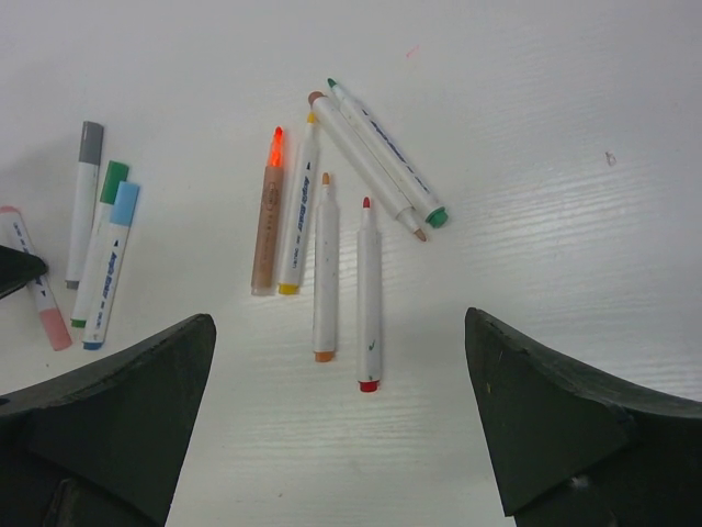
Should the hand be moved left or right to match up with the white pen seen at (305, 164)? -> left
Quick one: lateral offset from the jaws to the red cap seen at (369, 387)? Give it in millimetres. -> right: 15
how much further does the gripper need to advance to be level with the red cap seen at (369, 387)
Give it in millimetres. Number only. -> 26
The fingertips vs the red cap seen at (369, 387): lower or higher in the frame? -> higher
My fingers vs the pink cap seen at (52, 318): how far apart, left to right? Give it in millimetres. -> left: 219
